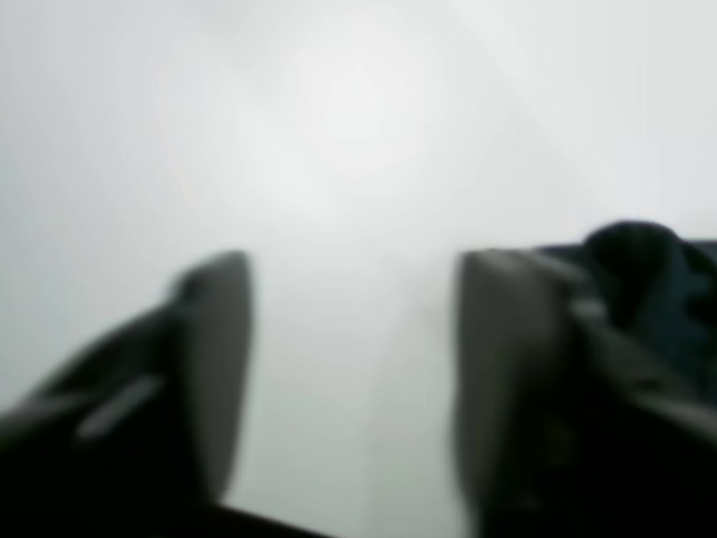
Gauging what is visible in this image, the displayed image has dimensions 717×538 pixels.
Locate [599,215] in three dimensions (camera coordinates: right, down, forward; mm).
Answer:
(106, -23, 270)

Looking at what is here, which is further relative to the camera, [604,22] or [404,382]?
[604,22]

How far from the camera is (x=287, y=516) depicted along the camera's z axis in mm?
200

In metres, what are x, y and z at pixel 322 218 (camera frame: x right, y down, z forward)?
(-0.013, -0.019, 0.232)

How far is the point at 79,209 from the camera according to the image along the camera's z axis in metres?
0.208

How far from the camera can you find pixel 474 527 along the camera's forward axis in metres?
0.216

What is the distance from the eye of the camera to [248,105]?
235mm

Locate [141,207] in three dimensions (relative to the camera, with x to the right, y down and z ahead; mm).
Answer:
(-75, -21, 214)

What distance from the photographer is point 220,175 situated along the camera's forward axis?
22.5 centimetres

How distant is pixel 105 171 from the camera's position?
21.4 centimetres

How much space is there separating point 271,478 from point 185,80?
0.147 meters

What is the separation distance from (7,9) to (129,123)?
0.184 ft

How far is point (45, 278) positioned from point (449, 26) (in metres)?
0.192

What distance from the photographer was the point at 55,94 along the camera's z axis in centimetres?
21.6

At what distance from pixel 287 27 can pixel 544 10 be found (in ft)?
0.403

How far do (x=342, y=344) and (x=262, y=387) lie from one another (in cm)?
3.3

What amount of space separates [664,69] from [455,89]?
0.117 metres

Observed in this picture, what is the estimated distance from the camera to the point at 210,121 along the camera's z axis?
229mm

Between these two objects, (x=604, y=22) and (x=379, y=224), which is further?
(x=604, y=22)

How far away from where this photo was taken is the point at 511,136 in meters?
0.266
